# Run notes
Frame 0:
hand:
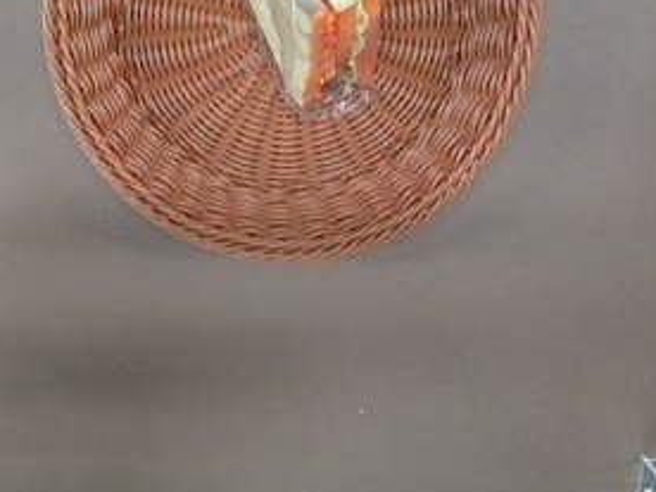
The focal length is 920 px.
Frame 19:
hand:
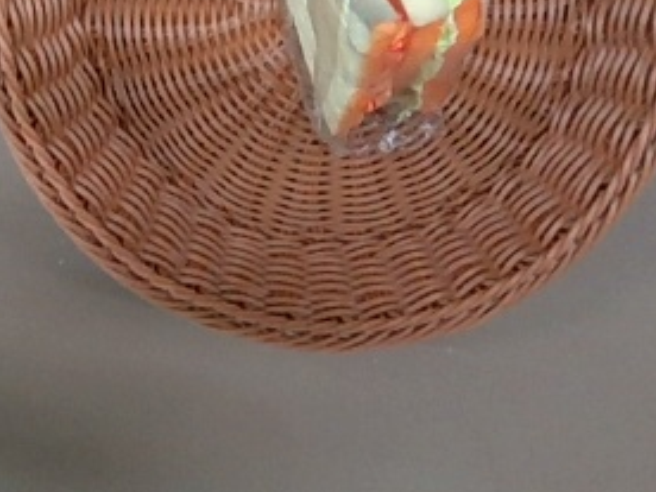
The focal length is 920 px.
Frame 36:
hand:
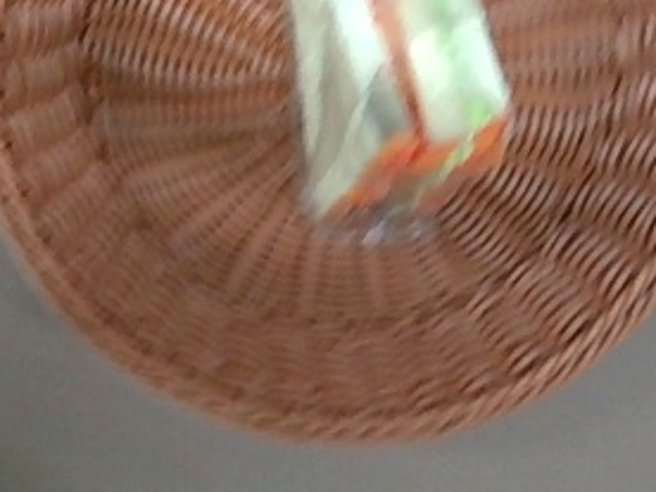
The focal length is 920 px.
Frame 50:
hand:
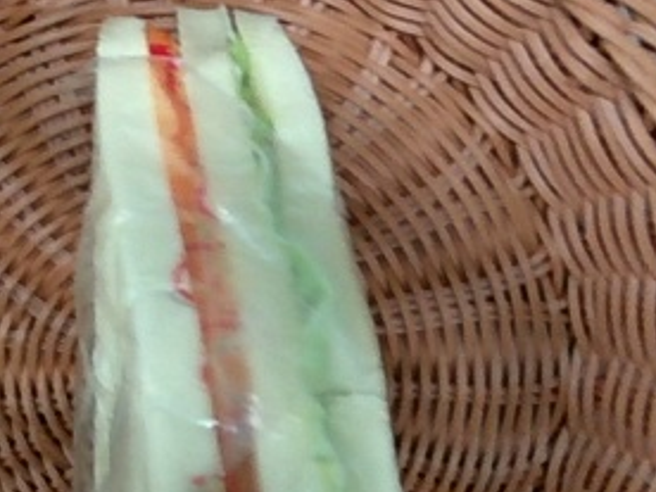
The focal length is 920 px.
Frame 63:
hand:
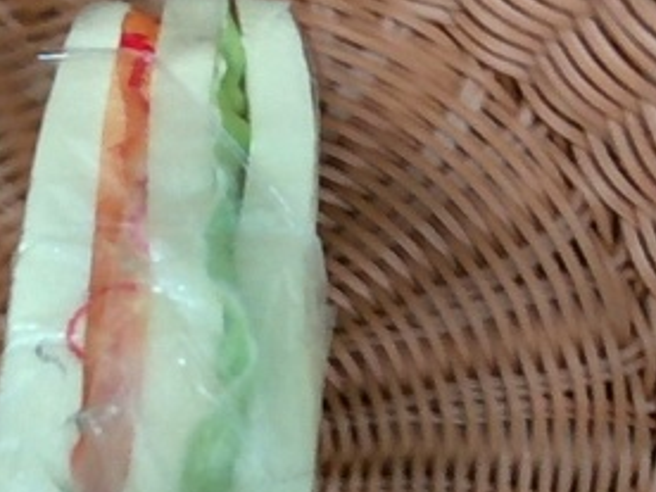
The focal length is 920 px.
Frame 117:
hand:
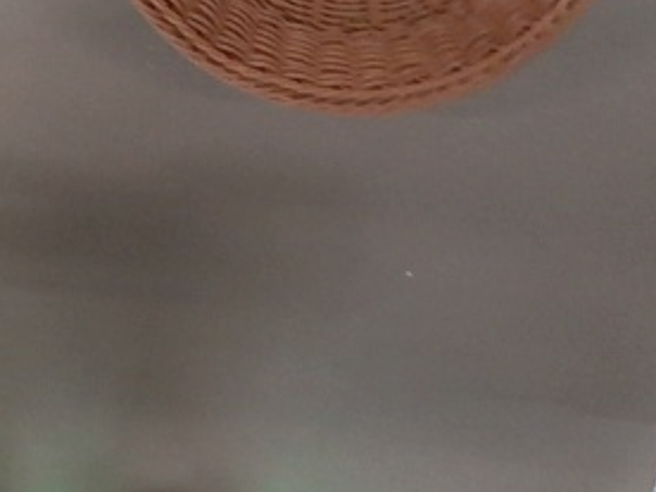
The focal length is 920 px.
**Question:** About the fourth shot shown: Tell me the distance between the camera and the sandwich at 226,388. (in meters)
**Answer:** 0.166 metres.

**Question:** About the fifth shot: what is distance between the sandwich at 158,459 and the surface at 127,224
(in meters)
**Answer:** 0.034 metres.

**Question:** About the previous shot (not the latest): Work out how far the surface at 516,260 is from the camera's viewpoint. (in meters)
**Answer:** 0.209 metres.

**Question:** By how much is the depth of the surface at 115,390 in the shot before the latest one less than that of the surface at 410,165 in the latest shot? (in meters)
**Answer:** 0.471 metres.

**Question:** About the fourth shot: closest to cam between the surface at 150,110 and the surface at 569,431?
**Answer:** The surface at 150,110.

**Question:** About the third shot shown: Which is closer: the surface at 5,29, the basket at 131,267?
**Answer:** The surface at 5,29.

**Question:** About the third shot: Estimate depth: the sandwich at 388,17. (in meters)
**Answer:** 0.293 metres.

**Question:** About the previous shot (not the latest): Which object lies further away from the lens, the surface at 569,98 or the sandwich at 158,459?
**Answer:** The surface at 569,98.

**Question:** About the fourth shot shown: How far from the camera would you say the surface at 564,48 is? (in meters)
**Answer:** 0.207 metres.

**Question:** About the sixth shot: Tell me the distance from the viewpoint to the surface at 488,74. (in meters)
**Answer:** 0.505 metres.

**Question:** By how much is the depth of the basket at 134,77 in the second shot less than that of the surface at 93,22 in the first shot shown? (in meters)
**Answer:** 0.147 metres.

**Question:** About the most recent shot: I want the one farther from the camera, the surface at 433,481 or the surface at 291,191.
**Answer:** The surface at 433,481.

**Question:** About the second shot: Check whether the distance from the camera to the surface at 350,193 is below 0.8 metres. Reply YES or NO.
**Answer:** YES.

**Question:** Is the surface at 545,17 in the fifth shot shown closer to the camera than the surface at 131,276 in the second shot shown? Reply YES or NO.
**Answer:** YES.

